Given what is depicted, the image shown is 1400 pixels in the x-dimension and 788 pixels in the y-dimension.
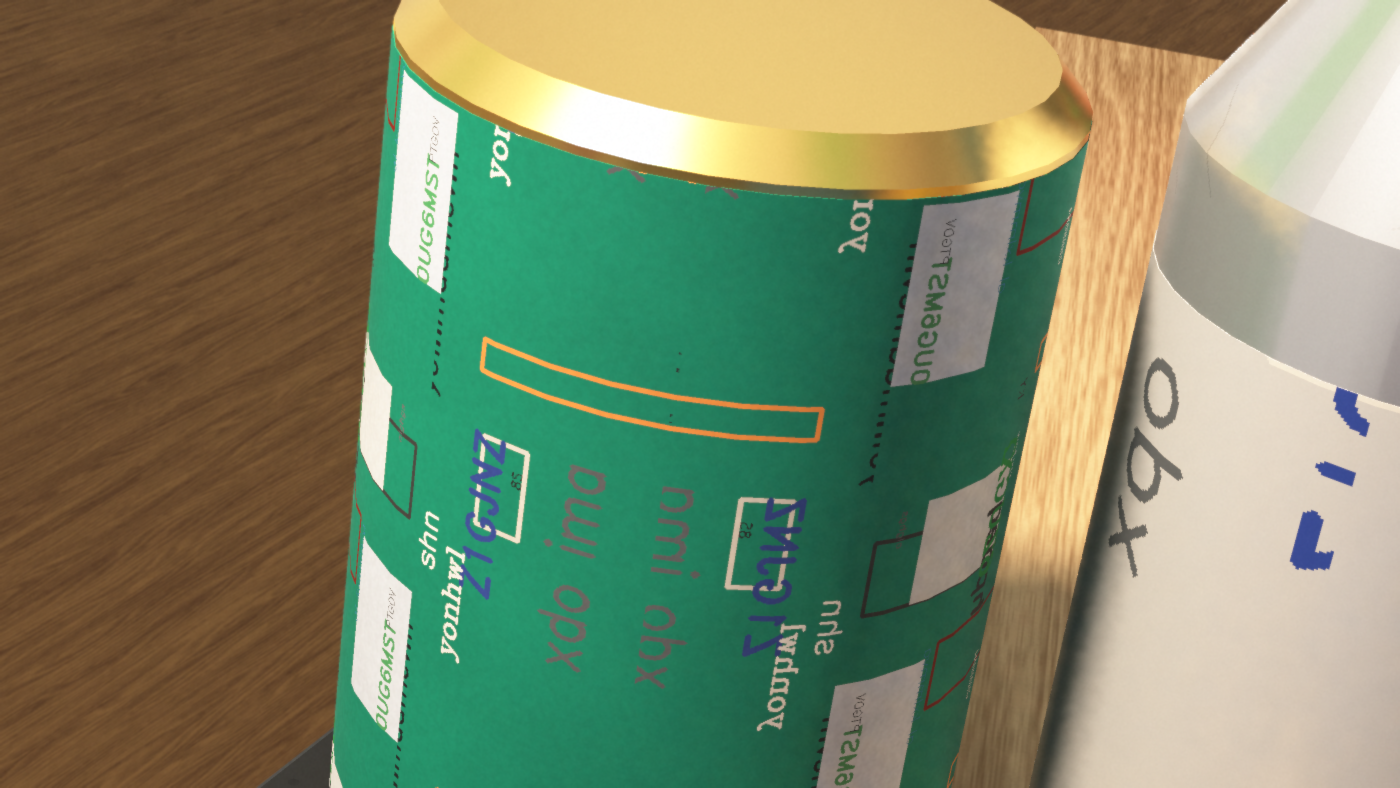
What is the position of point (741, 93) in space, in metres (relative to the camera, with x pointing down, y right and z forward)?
(-0.029, 0.004, 0.243)

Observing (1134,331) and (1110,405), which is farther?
(1110,405)

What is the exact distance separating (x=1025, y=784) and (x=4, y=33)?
2737 mm

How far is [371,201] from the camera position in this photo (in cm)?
259.6

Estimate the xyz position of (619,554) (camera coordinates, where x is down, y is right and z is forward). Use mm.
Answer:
(16, -8, 251)

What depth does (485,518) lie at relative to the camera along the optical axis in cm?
25.6

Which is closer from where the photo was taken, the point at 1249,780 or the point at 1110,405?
the point at 1249,780

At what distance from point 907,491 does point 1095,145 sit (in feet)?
1.12

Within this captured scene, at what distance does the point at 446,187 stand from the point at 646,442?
3.2cm

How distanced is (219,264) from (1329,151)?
222.6 cm

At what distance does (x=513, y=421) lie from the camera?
0.25 metres

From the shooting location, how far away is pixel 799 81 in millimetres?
248

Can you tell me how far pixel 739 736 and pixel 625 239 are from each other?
0.06m

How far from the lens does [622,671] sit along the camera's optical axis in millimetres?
257

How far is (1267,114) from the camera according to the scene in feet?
0.82

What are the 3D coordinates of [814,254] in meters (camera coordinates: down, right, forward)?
(-0.013, 0.011, 0.237)

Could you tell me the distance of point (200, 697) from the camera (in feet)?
5.74

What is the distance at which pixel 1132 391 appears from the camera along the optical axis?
0.27 meters

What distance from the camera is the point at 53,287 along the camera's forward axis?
2311 millimetres

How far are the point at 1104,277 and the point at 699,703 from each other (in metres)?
0.27
